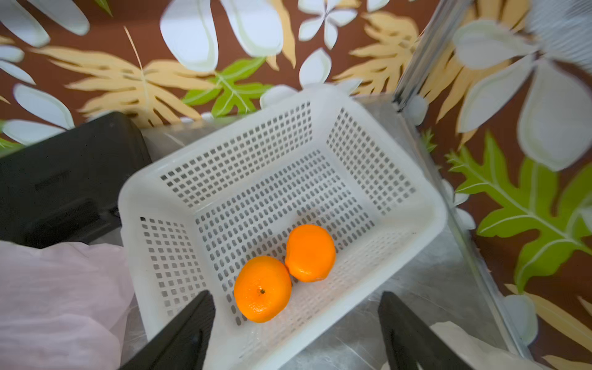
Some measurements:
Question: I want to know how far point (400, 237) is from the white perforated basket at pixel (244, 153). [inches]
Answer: 10.0 in

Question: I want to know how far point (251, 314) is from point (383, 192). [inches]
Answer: 9.7 in

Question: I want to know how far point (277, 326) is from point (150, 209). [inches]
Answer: 8.5 in

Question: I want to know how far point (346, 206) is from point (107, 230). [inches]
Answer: 15.2 in

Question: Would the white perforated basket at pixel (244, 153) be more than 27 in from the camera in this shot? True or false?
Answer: false

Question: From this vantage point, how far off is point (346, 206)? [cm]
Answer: 36.3 cm

